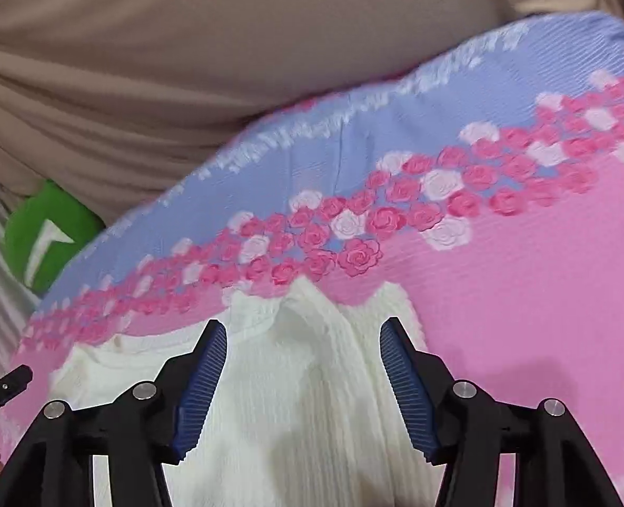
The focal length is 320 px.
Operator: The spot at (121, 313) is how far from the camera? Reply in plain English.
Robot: In this image, the depth of the spot at (121, 313) is roughly 40 centimetres.
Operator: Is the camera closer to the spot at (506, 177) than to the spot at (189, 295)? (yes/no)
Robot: yes
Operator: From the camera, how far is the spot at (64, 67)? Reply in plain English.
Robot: The z-distance from the camera to the spot at (64, 67) is 39 centimetres.
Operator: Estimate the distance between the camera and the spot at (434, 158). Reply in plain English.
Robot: The distance from the camera to the spot at (434, 158) is 28 centimetres.
